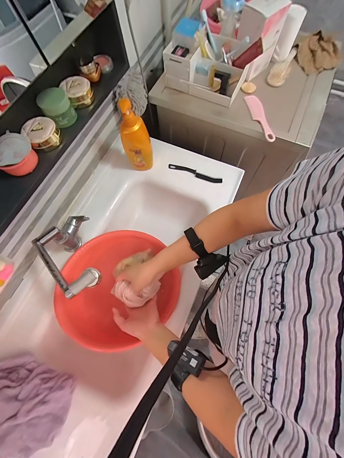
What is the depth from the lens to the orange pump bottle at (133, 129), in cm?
65.3
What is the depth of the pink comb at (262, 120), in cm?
67.2
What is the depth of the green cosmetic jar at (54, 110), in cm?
45.1
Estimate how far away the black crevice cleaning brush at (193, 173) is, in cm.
76.3
